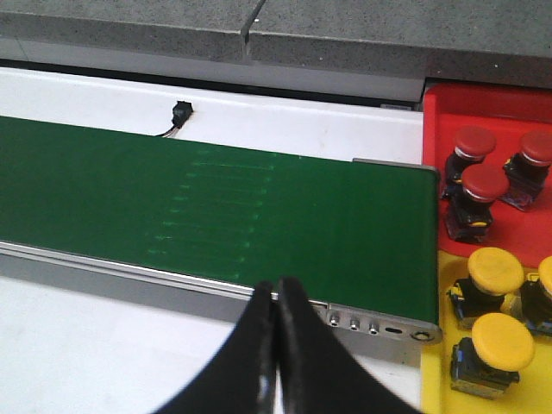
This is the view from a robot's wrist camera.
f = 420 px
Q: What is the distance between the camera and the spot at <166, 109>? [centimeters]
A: 58.1 centimeters.
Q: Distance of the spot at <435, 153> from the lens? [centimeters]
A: 46.2 centimeters.
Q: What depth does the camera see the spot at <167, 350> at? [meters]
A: 0.366 meters.
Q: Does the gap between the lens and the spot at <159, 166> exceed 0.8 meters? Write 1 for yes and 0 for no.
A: 0
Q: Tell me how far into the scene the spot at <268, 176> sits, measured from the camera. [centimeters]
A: 39.5 centimeters.
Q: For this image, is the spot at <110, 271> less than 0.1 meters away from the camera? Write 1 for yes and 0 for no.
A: 0
